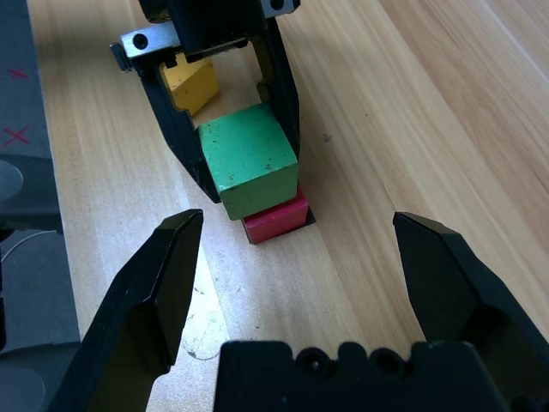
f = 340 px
- What's the minimum gripper opening that fits around the green block near (x=250, y=158)?
- about 4.2 centimetres
- Estimate, in the real 3D scene, the distance from the yellow block near (x=193, y=86) to the green block near (x=250, y=158).
- about 12.2 centimetres
- What's the depth of the red block near (x=273, y=222) in this frame?
- about 21.3 centimetres
